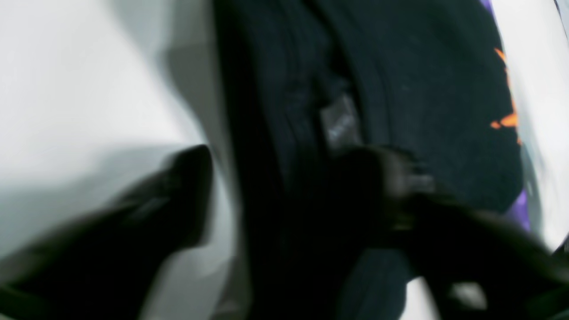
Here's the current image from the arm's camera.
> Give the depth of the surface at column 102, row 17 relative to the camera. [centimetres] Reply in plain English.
10.0 centimeters.
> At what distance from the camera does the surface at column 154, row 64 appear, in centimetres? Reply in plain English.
10.7 centimeters from the camera.
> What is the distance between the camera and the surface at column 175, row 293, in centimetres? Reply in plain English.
Close to 9.5 centimeters.
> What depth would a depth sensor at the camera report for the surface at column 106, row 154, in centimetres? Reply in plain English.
9.8 centimeters from the camera.
